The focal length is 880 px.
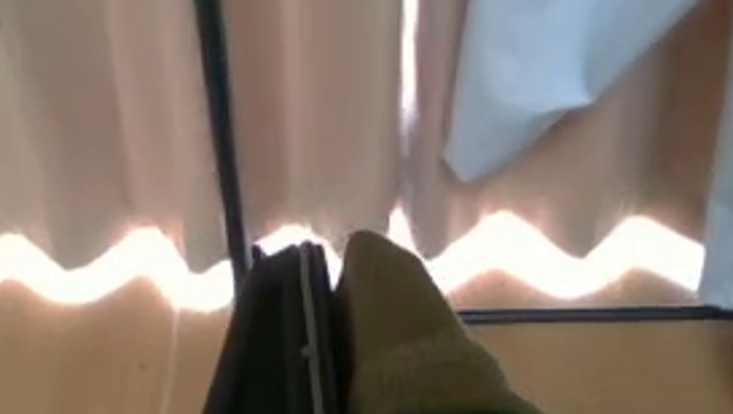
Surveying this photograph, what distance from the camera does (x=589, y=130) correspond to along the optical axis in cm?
96.3

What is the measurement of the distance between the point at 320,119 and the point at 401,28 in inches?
5.99

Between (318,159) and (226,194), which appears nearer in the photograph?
(226,194)

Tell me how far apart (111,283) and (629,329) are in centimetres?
64.2

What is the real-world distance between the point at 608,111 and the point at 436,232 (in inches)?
9.64

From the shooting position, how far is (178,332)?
1.06 meters

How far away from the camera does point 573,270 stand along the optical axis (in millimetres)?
1097

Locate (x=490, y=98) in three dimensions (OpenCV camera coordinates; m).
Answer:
(0.103, -0.094, 0.811)

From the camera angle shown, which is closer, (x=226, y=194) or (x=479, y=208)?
(x=226, y=194)

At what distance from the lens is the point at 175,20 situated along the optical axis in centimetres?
84.9

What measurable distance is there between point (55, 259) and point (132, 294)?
0.11m

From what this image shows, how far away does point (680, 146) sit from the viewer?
1000 millimetres

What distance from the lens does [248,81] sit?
94.7 cm

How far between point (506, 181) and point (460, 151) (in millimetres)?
178

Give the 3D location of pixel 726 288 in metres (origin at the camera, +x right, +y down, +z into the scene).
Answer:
(0.311, 0.074, 0.808)

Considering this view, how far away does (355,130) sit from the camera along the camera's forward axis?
3.144 ft

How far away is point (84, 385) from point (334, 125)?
429 millimetres

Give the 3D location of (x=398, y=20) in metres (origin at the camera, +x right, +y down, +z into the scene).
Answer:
(0.024, -0.174, 0.861)

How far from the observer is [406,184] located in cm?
102.1

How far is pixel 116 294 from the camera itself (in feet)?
3.61
